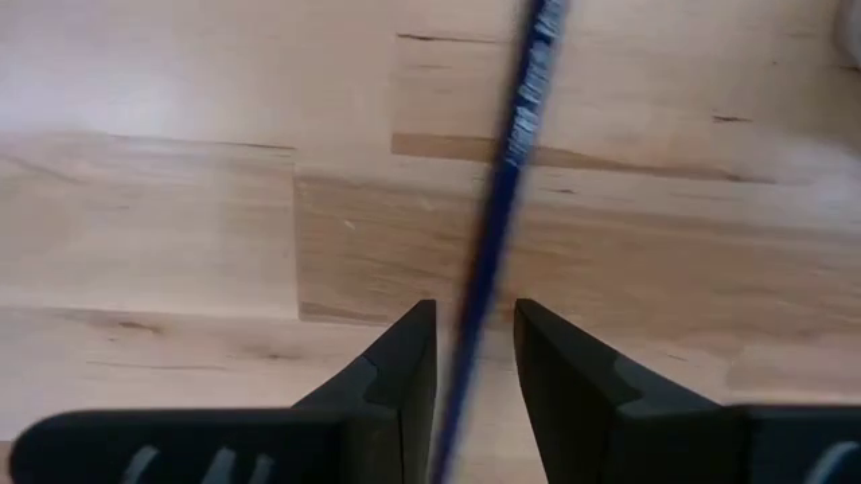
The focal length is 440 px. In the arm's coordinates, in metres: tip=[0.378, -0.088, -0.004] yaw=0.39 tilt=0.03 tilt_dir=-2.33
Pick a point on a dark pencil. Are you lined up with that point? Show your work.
Dark pencil: pixel (505, 217)
Spot straight below the gripper: (480, 307)
Error right in the image ≈ 0.005 m
Error up in the image ≈ 0.025 m
Image right, in the arm's axes = (cos(yaw), sin(yaw)) = (cos(0.39), sin(0.39)) = (0.925, 0.380)
Image up, in the arm's axes = (-sin(yaw), cos(yaw)) = (-0.380, 0.925)
Move = error right × image right + error up × image up = 0.005 × (0.925, 0.380) + 0.025 × (-0.380, 0.925) = (-0.005, 0.025) m
Goal = tip + move = (0.378, -0.088) + (-0.005, 0.025) = (0.373, -0.063) m
Length of the move = √((-0.005)² + 0.025²) = 0.025 m
Lined up (within 0.02 m)? 0.025 ≥ 0.02, so no
